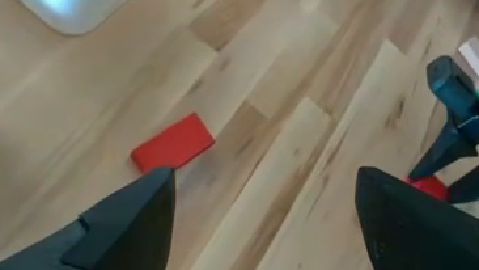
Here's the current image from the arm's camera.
What's the distance from the claw tips to the red block at (173, 142)?
My estimate: 22.8cm.

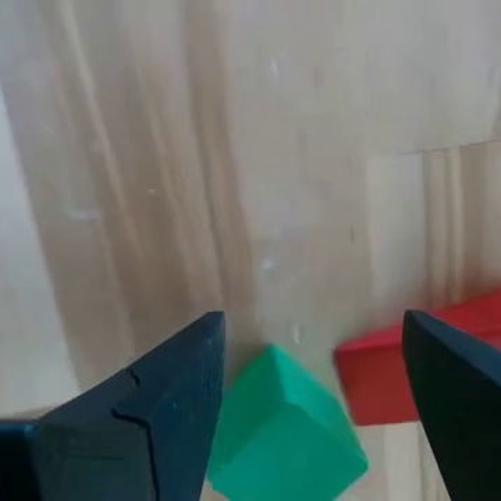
What's the distance from the claw tips to the green block at (283, 426)?
My estimate: 2.6cm.

